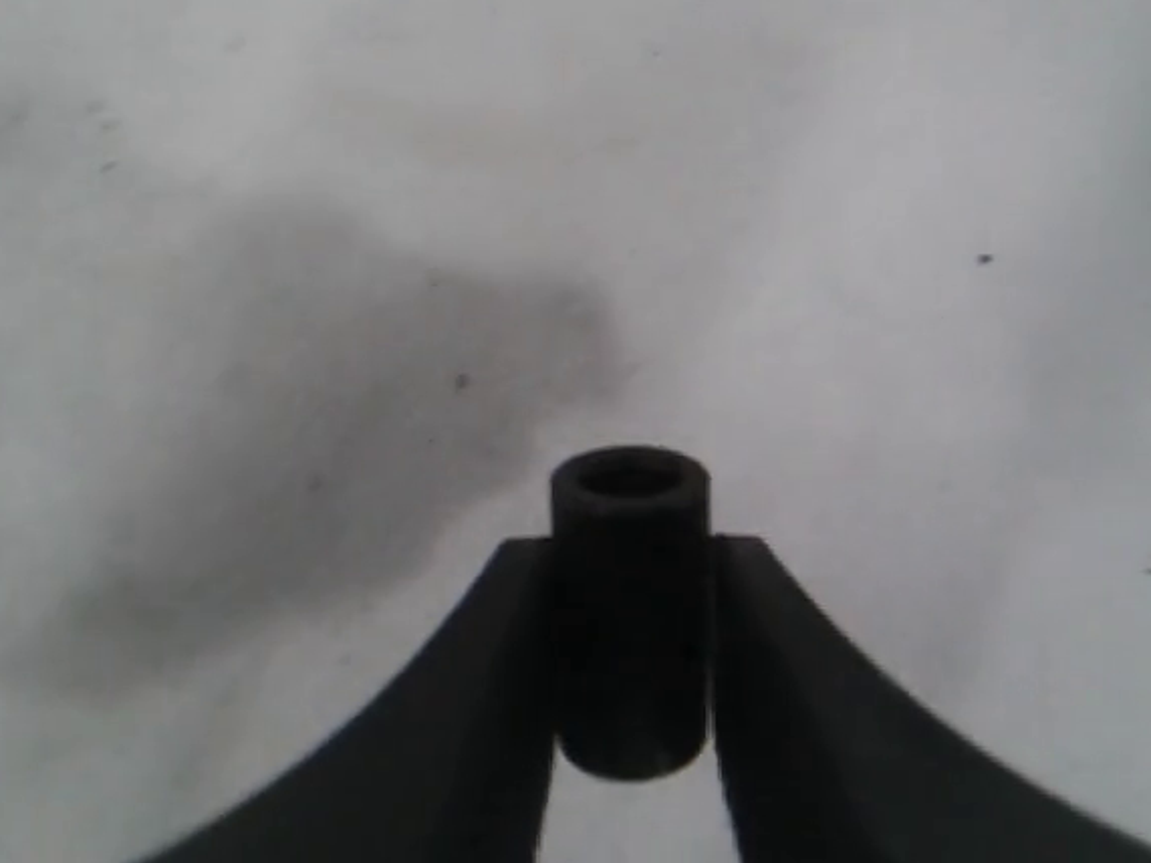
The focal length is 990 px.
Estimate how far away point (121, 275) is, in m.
0.154
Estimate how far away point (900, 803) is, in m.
0.066
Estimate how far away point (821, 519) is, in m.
0.199
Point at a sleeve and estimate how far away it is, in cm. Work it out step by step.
Location: (629, 676)
Opposite edges: (629, 446), (629, 781)
Apparent size = 781 - 446 = 335 px
Real size: about 3.8 cm
Distance = focal length * real size / apparent size = 990 * 3.8 / 335 = 11.2 cm
